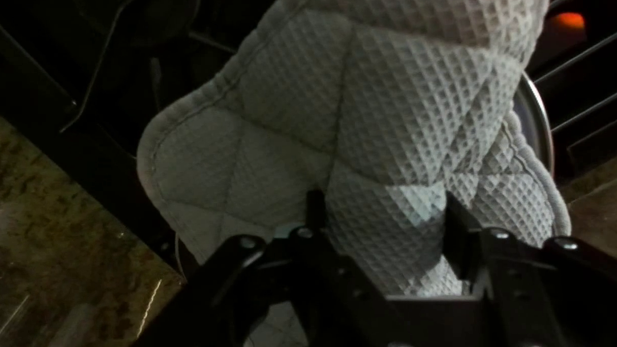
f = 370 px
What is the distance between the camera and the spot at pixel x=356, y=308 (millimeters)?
82
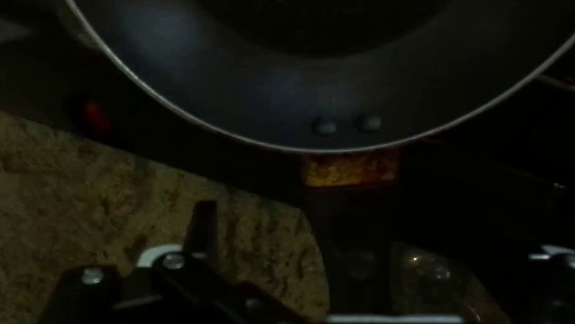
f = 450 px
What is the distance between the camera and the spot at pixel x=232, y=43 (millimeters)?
193
